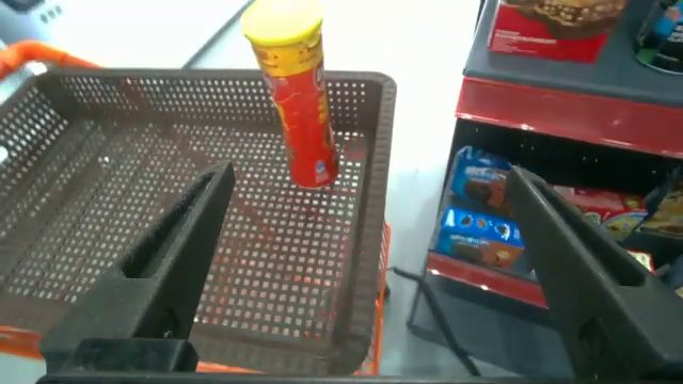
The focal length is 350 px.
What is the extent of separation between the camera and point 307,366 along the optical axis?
0.26 m

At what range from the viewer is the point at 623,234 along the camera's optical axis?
24.53 inches

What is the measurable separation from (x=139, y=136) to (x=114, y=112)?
0.207 feet

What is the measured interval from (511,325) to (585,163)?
548 mm

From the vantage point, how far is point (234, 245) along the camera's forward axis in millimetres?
397

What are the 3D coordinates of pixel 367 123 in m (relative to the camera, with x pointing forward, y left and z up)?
(0.471, -0.038, 0.101)

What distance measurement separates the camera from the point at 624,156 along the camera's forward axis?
62.8cm

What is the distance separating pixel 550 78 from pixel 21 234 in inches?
24.16

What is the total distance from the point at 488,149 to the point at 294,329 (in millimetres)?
549

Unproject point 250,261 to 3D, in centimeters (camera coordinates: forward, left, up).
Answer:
(38.4, 9.9, -7.0)

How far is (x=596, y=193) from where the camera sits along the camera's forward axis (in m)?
0.61

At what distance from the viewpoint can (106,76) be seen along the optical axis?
19.43 inches

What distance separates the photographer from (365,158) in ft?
1.49

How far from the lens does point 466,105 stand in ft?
1.14

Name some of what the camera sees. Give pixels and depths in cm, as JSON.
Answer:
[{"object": "red can", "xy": [297, 98], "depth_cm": 31.3}, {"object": "basket", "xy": [127, 192], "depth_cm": 45.4}]

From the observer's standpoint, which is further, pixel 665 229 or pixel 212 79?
pixel 665 229

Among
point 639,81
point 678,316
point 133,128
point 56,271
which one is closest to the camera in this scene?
point 678,316
